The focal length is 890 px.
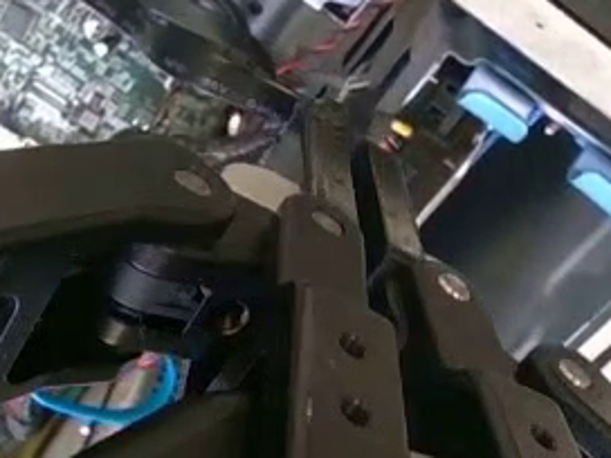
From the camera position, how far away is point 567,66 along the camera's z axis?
174 millimetres

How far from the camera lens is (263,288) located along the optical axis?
11.1 centimetres

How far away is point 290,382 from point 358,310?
18mm

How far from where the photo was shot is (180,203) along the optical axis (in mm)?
108

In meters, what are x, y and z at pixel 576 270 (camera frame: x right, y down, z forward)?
(0.072, 0.011, 0.238)

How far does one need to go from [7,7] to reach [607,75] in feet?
0.796

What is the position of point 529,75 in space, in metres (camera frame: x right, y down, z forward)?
(0.048, -0.033, 0.190)

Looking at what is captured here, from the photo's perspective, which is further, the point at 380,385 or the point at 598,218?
the point at 598,218

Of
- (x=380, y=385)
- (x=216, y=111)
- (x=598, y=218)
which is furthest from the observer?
(x=216, y=111)

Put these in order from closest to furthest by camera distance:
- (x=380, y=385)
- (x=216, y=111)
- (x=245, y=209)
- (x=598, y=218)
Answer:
(x=380, y=385)
(x=245, y=209)
(x=598, y=218)
(x=216, y=111)

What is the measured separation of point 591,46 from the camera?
0.172 metres

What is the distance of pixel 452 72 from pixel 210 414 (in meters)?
0.127

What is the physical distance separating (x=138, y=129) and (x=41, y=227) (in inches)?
10.58

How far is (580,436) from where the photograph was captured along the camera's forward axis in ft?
0.366

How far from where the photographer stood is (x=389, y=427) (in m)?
0.086

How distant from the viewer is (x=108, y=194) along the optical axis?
0.101 metres

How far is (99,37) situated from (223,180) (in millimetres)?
238

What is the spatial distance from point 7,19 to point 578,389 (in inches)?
11.25

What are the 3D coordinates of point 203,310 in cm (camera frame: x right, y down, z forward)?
(-1.3, 1.0, 11.2)

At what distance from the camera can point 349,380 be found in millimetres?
89

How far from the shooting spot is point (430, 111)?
0.199 metres

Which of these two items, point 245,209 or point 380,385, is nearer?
point 380,385
